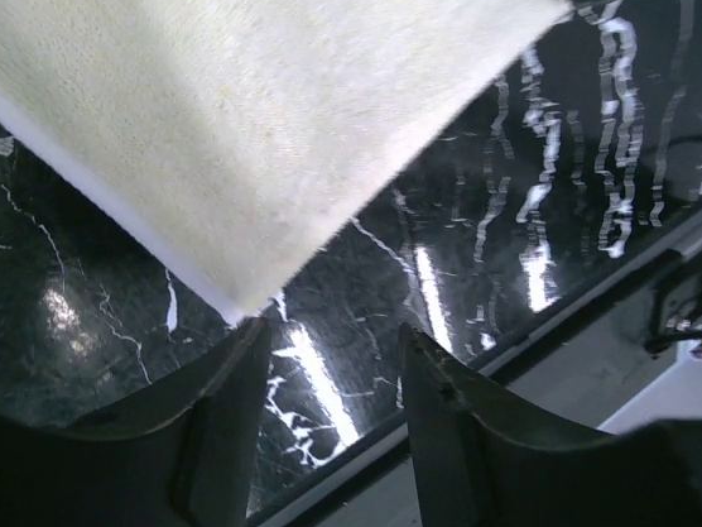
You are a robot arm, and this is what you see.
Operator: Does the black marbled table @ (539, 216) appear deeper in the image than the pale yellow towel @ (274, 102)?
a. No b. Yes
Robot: b
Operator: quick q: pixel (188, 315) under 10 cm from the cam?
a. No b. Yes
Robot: a
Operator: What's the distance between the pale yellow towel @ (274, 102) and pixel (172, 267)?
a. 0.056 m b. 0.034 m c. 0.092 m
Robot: a
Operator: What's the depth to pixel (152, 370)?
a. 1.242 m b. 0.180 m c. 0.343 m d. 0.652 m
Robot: b
